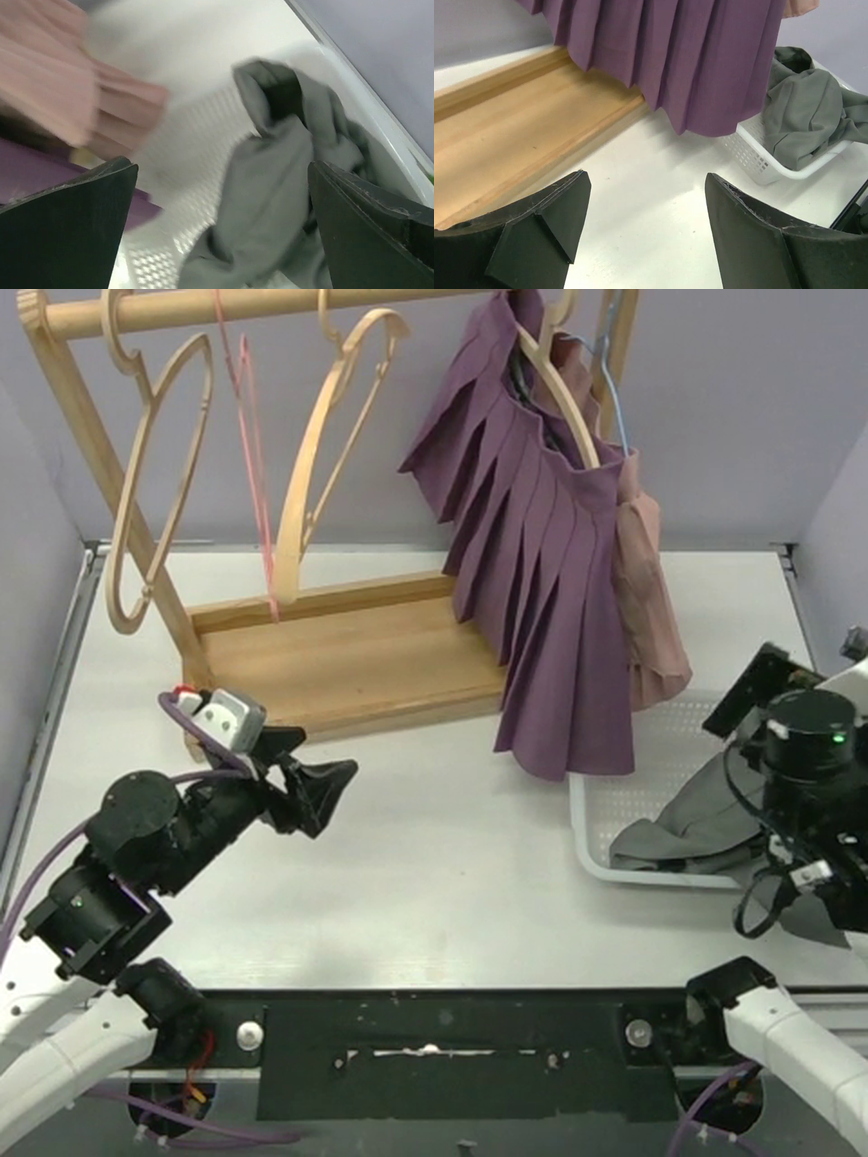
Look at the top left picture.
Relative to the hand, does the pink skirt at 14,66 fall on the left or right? left
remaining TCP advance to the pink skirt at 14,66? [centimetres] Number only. 6.9
